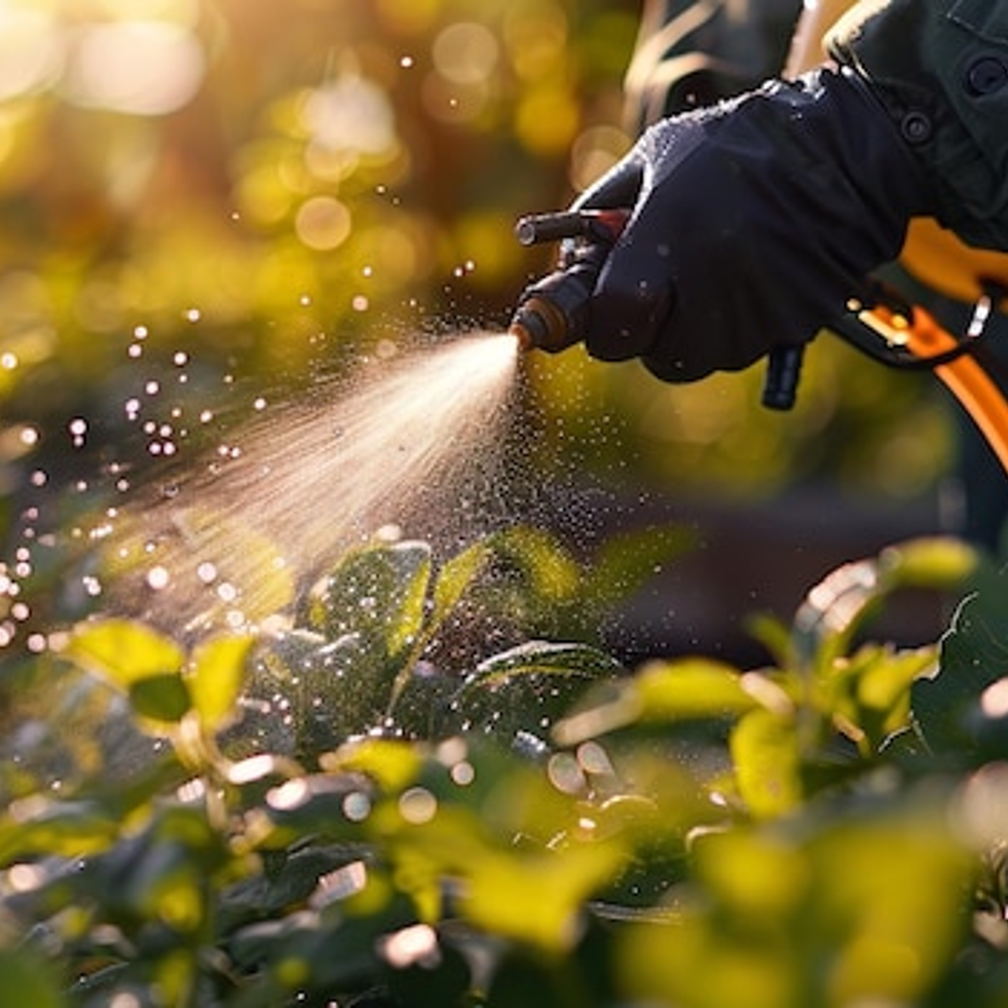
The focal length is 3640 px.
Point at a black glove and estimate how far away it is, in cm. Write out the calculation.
Location: (750, 225)
Opposite edges: (587, 346), (923, 124)
Apparent size = √((923 - 587)² + (346 - 124)²) = 403 px
Actual size ≈ 16.6 cm
Depth = focal length · actual size / apparent size = 3640 · 16.6 / 403 = 149.9 cm
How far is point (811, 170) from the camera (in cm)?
149.8
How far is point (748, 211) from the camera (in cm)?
149.0
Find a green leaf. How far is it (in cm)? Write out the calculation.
Location: (667, 699)
Opposite edges: (555, 725), (771, 682)
Apparent size = √((771 - 555)² + (725 - 682)²) = 220 px
Actual size ≈ 6.6 cm
Depth = focal length · actual size / apparent size = 3640 · 6.6 / 220 = 109.2 cm
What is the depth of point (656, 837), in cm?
108.2
